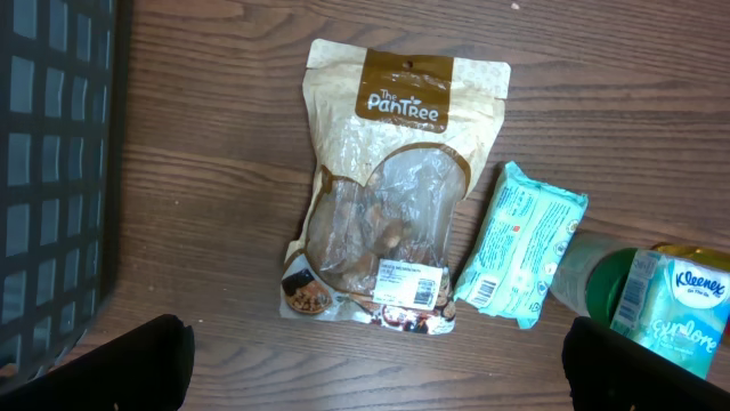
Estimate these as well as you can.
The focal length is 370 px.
Is the camera closer to point (568, 349) than to point (374, 298)?
a. No b. Yes
Answer:
b
Can you tell me whether point (567, 321) or point (461, 147) is closer to the camera?
a. point (567, 321) b. point (461, 147)
Answer:
b
Has point (230, 117) got more than 50 cm of space between it and the camera?
a. Yes b. No
Answer:
b
From where this photo was taken, how far away is point (249, 62)?
a. 64.1 cm b. 29.5 cm
Answer:
b
Tell me the distance from the camera to point (310, 158).
a. 30.6 cm b. 15.2 cm
Answer:
a
I want to know how far point (461, 147) is from point (230, 117).
a. 18.5 cm b. 31.5 cm c. 53.5 cm d. 10.9 cm
Answer:
a
